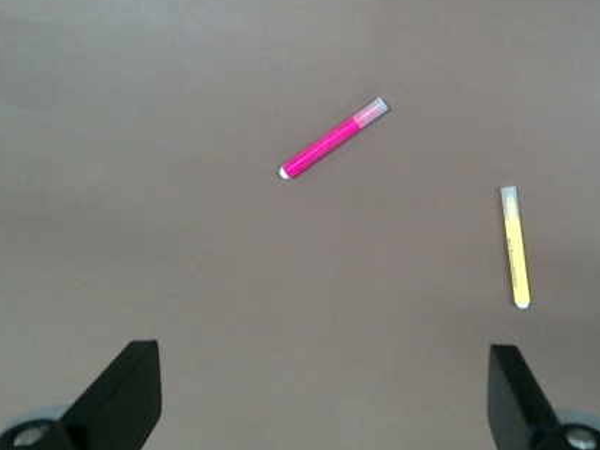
The approach depth from the fingertips to the magenta pen at (358, 121) is about seventeen inches.
